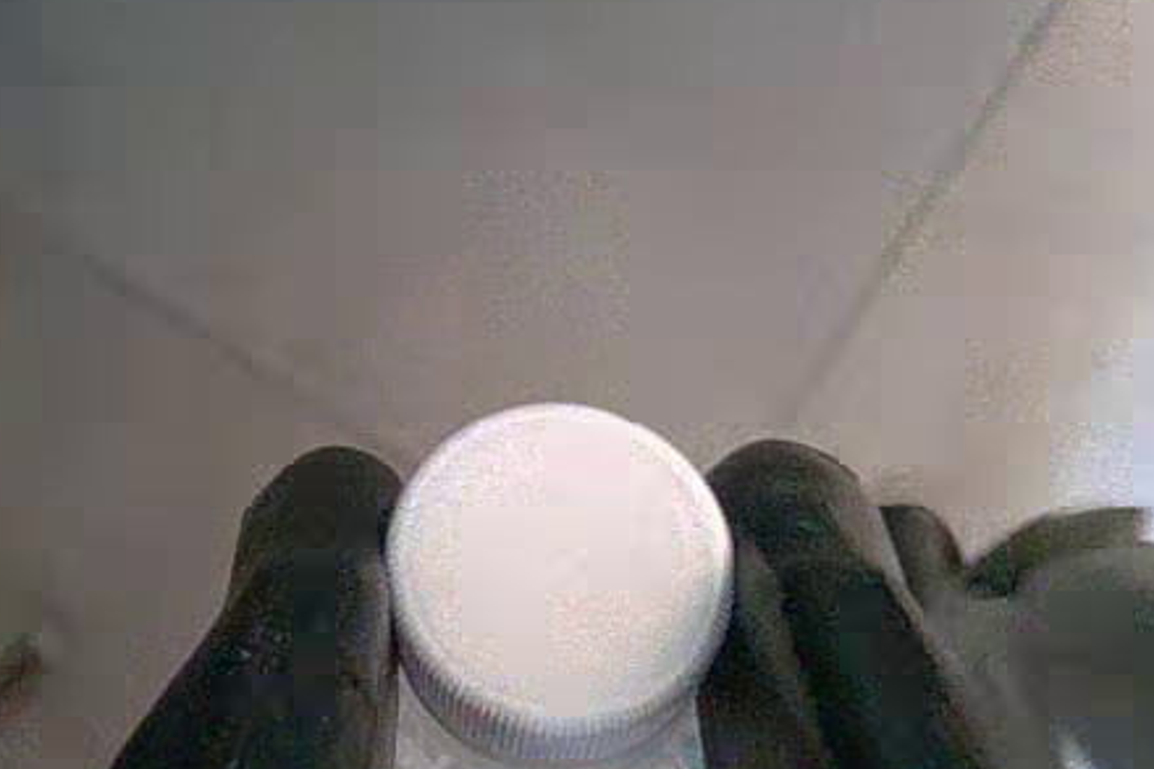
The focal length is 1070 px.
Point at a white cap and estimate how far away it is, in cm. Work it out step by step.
Location: (557, 549)
Endpoints: (559, 405), (559, 759)
Size in pixels = 759 - 405 = 354 px
Real size ≈ 3.0 cm
Depth = focal length × real size / size in pixels = 1070 × 3.0 / 354 = 9.1 cm
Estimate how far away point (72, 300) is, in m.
0.76
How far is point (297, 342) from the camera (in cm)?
71.0
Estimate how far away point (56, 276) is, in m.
0.77
